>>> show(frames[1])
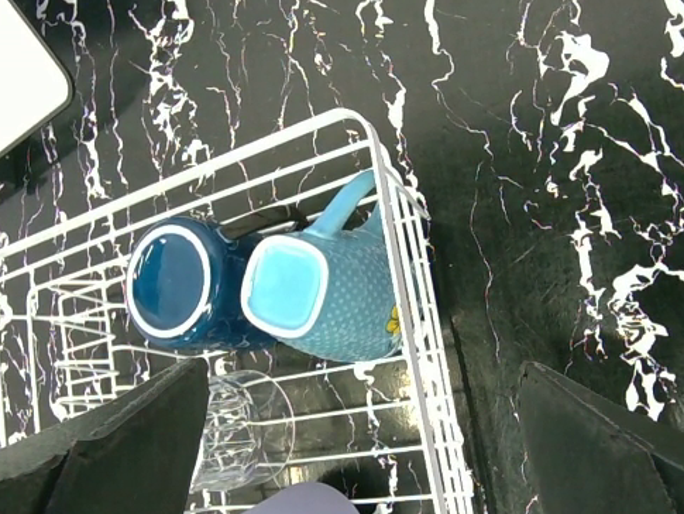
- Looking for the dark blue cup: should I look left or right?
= left
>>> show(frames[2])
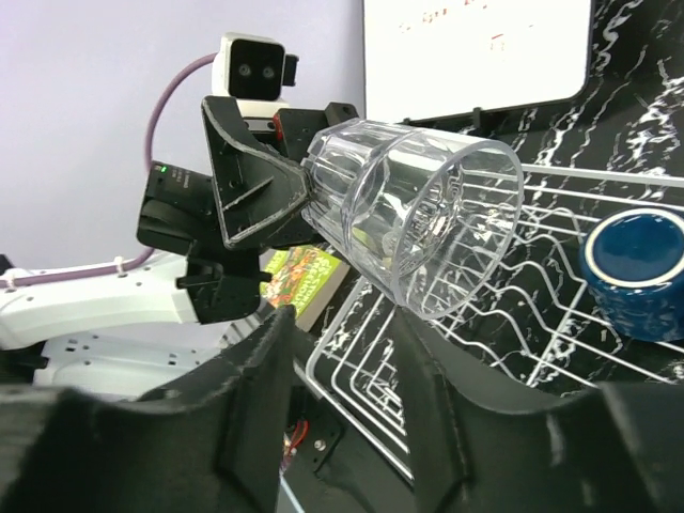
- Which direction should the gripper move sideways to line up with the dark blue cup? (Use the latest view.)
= right
